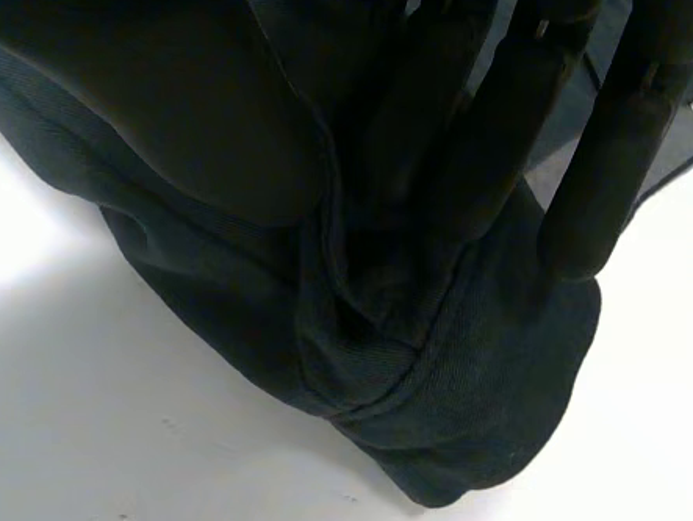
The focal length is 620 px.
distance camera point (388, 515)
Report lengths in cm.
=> 15.6 cm
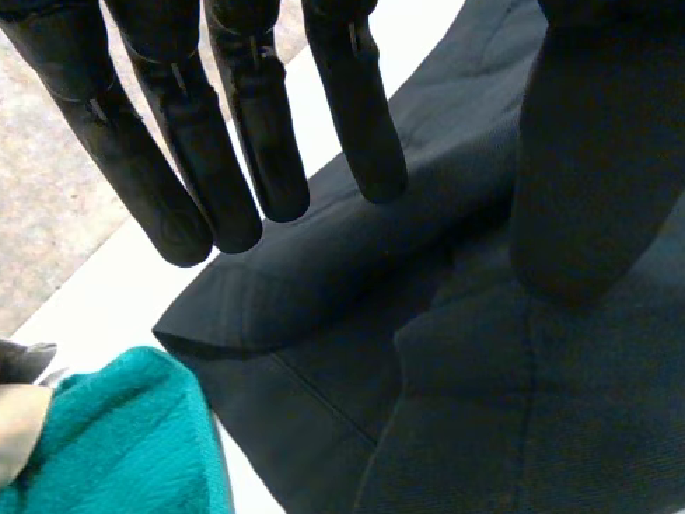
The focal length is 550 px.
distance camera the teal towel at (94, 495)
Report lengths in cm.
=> 20.9 cm
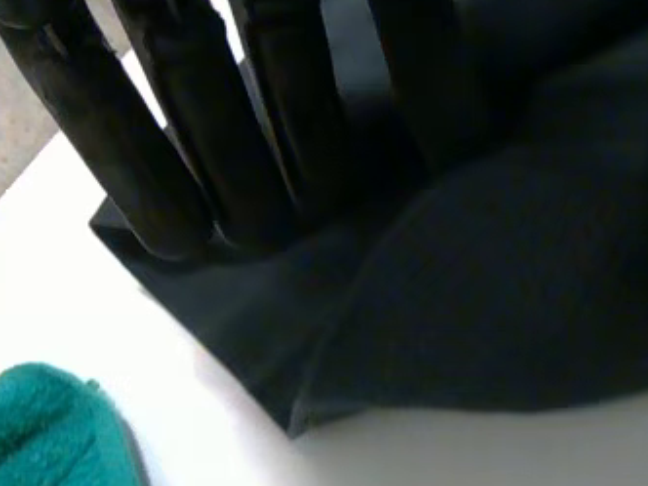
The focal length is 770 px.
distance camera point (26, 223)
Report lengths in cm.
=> 42.9 cm
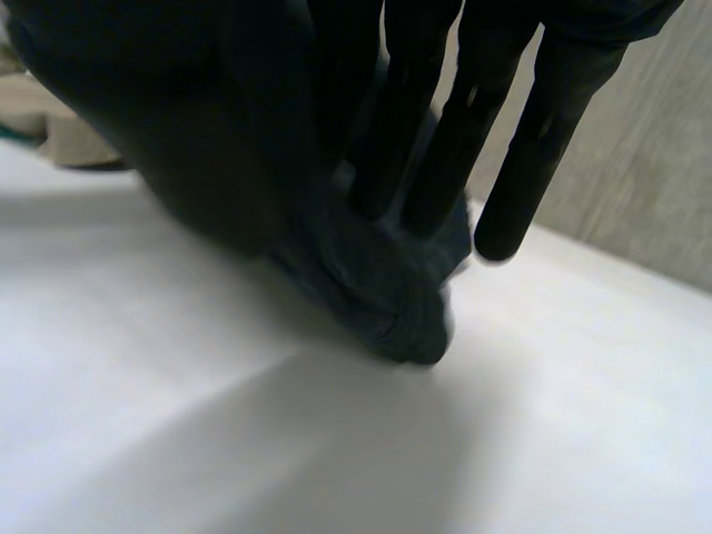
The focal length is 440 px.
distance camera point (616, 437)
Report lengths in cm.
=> 22.8 cm
